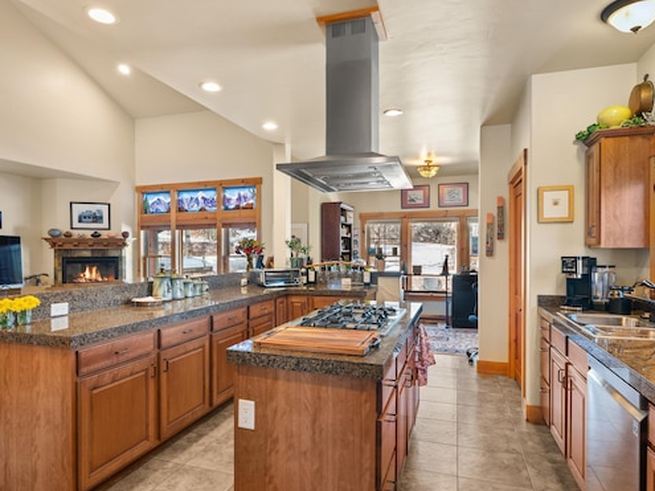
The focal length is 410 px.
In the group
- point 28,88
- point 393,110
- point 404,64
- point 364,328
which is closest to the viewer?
point 364,328

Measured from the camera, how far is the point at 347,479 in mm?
1598

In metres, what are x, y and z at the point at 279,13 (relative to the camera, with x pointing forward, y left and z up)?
(2.35, 0.27, 1.33)

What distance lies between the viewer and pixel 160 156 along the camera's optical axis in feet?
25.2

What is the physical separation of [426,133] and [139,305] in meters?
3.52

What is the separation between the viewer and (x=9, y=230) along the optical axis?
22.2 feet

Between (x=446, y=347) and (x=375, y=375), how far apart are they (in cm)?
445

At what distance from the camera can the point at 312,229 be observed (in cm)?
675

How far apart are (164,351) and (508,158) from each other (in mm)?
3842

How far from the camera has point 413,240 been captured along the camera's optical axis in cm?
809

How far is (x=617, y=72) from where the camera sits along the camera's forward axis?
2.98 metres

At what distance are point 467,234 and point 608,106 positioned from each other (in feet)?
15.9

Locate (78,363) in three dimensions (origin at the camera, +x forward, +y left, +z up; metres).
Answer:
(2.04, 1.25, -0.59)

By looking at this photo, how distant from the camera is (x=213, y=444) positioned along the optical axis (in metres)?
2.83

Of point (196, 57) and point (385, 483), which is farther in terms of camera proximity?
point (196, 57)

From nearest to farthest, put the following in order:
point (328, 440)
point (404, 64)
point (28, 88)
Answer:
point (328, 440) < point (404, 64) < point (28, 88)

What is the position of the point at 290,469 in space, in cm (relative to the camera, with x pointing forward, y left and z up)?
(166, 15, -91)

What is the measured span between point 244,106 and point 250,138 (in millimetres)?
3362

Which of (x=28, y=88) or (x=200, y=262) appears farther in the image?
(x=200, y=262)

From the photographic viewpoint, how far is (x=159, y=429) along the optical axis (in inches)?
102

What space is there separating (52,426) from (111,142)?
647cm

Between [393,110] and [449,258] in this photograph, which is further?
[449,258]

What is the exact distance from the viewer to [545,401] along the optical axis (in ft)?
9.71
